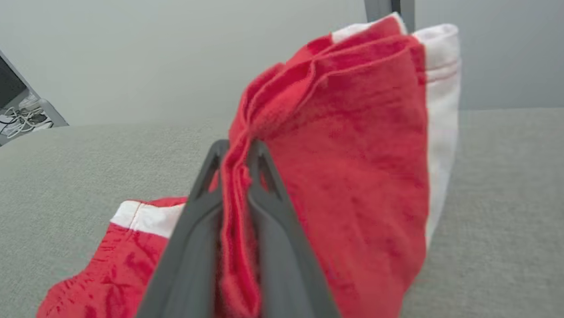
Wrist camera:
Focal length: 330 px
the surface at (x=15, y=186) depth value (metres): 0.373
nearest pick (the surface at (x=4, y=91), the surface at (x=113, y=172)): surface at (x=113, y=172)
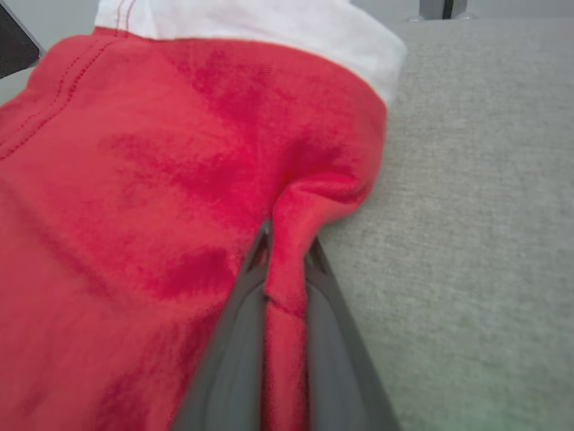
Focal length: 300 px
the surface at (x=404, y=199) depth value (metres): 0.104
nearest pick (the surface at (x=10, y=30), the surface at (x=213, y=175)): surface at (x=213, y=175)
